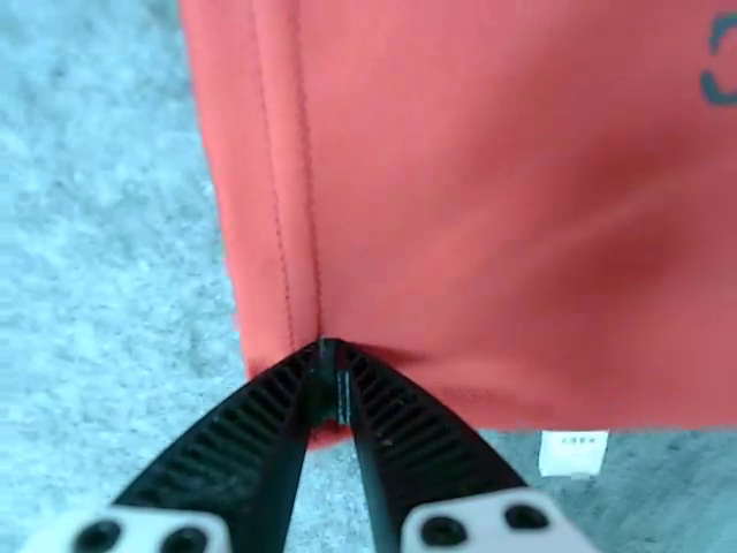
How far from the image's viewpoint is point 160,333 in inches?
4.82

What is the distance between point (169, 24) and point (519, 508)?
0.094m

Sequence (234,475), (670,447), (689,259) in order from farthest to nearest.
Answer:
(670,447) → (689,259) → (234,475)

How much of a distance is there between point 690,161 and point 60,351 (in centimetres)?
14.3

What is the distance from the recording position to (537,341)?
12.4cm

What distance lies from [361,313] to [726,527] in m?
0.146

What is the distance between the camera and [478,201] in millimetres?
106

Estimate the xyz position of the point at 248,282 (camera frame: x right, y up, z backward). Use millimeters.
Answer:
(-23, -3, -114)

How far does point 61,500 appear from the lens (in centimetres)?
15.5

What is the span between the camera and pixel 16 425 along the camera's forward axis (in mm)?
138

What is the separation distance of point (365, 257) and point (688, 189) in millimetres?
66

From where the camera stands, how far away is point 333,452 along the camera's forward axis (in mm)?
145

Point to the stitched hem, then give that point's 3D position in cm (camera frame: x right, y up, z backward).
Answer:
(288, 230), at (-1.4, 0.8, -10.8)

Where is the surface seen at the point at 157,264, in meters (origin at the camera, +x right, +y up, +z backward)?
(-0.042, 0.001, -0.113)

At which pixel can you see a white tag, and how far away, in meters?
(571,452), 0.146 meters

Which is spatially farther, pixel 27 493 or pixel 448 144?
pixel 27 493

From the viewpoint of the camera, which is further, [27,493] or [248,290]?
[27,493]

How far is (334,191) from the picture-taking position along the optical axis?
104 millimetres

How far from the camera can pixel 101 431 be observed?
0.458 feet
